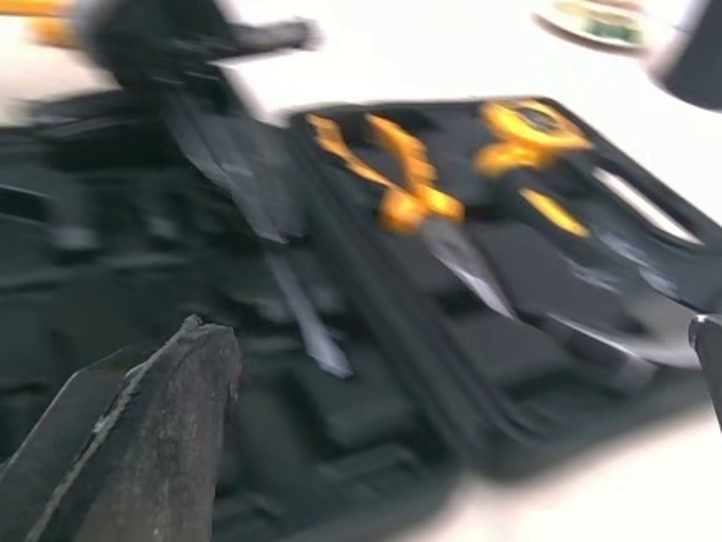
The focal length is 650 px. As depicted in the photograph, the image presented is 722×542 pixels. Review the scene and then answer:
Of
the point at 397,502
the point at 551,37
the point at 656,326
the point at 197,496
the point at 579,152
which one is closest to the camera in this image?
the point at 197,496

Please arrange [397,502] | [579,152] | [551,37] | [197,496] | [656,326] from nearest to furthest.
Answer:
[197,496] → [397,502] → [656,326] → [579,152] → [551,37]

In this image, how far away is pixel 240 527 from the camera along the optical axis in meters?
0.188

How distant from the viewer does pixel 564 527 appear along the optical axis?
21.1cm

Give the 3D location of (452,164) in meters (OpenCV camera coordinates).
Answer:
(0.048, -0.056, 0.343)

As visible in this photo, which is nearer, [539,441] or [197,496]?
[197,496]

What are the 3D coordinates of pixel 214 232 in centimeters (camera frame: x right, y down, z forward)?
(-5.9, -1.6, 27.4)

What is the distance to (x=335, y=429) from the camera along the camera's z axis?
0.210 m

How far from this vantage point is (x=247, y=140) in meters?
0.278

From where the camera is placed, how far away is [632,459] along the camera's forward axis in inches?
9.20

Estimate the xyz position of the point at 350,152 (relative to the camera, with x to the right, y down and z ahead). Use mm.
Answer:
(-5, -60, 334)

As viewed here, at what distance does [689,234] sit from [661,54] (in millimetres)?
385

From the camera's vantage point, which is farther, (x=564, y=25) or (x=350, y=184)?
(x=564, y=25)

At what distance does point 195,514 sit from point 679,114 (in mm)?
564

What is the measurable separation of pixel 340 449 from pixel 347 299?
0.065m

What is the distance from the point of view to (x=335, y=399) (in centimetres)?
21.8

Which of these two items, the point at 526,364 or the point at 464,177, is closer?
the point at 526,364

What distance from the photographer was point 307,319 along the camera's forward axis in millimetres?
244

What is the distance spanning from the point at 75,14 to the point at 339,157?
12.4cm

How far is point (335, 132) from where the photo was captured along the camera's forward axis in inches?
13.59

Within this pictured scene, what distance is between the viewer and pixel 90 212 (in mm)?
278

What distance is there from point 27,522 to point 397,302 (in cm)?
19.7

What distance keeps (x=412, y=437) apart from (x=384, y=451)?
0.010 metres
